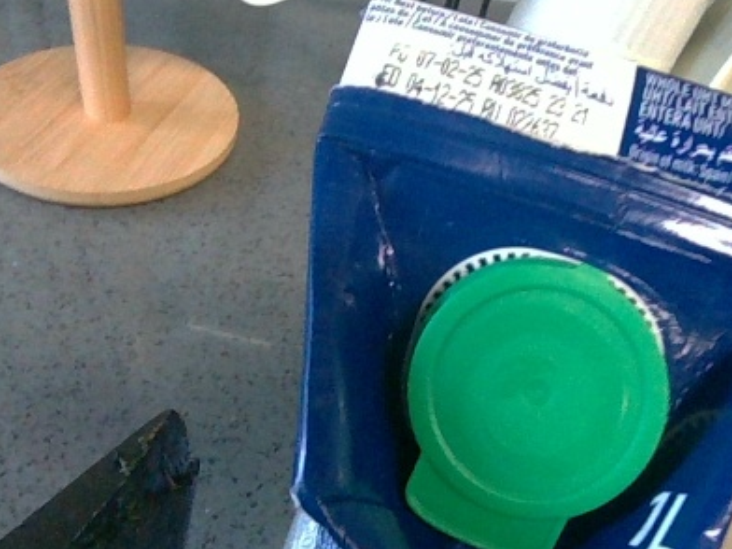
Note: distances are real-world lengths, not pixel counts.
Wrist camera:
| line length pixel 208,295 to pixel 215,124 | 111mm. |
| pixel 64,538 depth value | 77mm. |
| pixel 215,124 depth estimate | 393mm. |
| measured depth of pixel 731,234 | 84mm. |
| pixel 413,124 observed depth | 88mm. |
